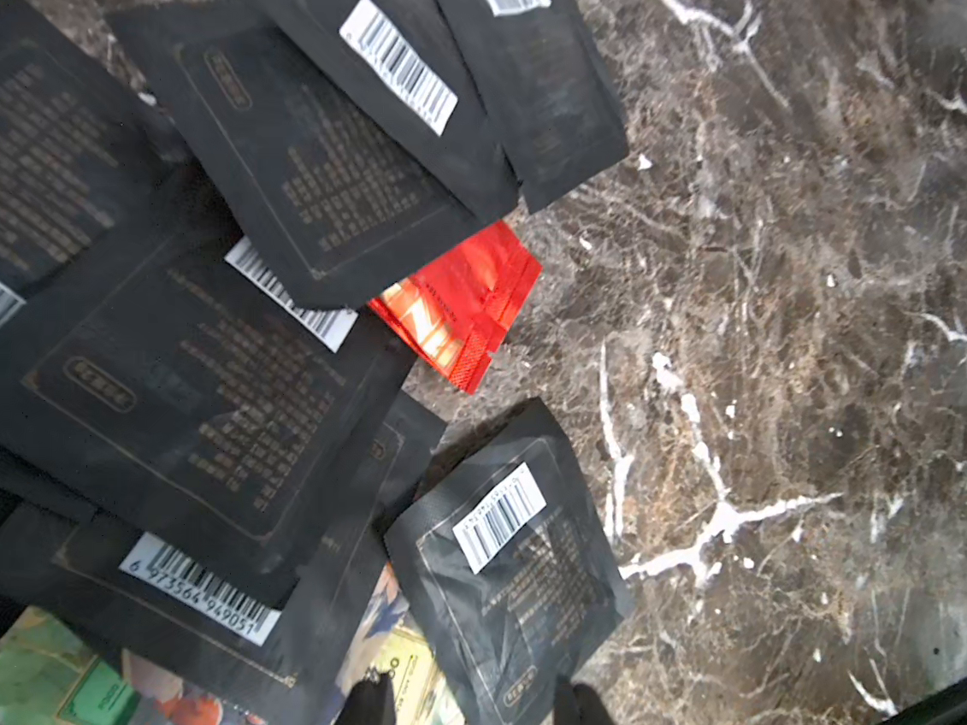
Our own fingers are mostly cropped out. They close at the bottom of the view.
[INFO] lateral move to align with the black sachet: 0.006 m right.
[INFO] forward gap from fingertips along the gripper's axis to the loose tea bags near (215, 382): 0.060 m.
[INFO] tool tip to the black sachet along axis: 0.079 m.
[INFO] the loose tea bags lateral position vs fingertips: 0.065 m left.
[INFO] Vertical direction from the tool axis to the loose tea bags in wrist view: Up.
